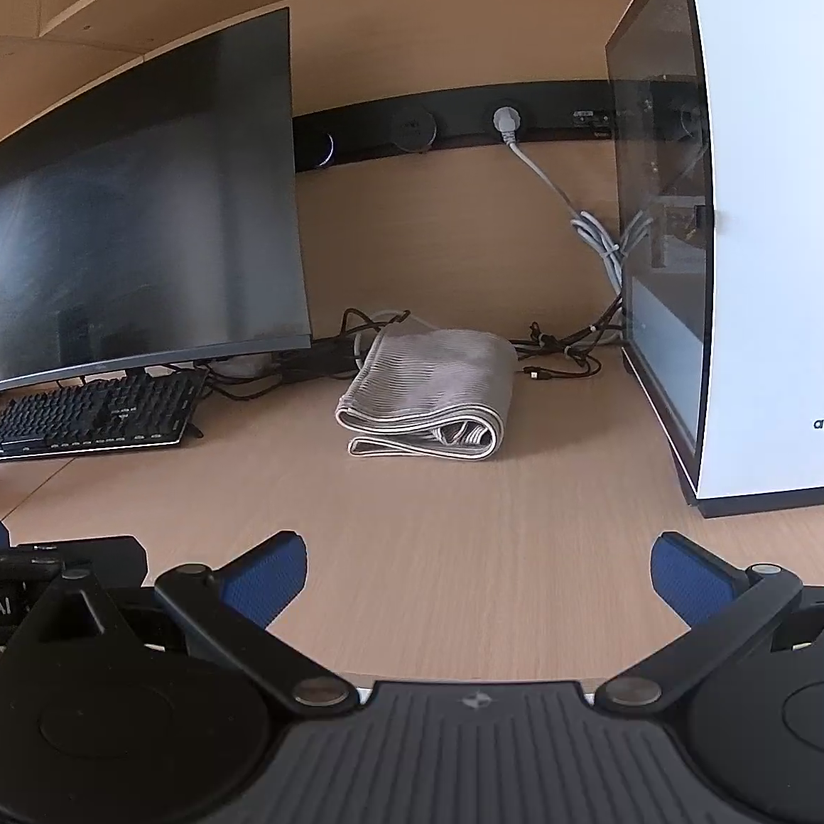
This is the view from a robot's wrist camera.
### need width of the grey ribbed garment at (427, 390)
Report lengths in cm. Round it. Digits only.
16

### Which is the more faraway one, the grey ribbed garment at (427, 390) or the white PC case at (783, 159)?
grey ribbed garment

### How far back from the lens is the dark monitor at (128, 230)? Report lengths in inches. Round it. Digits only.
21

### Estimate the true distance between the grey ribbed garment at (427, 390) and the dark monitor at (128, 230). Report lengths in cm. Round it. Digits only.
45

